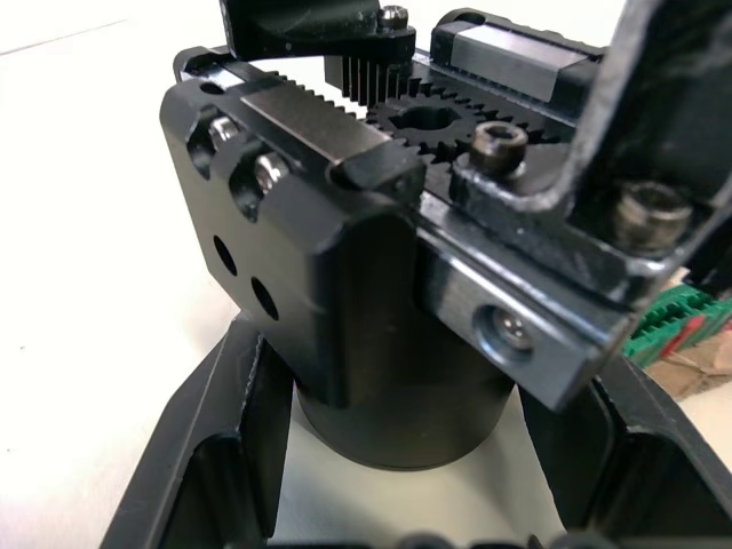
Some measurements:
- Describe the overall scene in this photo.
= A black mechanical gripper with gears, racks and rails fills much of the view, seen close up above a pale surface. Dark angled parts extend toward the bottom corners. Part of a bright green ridged object, with some red and brown beside it, shows at the right edge.
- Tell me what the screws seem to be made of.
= Metal, probably steel.
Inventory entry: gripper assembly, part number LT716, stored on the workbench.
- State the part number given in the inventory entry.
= The part number is LT716.
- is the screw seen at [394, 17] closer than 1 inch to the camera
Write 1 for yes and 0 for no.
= 0
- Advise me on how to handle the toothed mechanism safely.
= Keep fingers and loose items away from the meshing teeth, and cut the power before touching them.
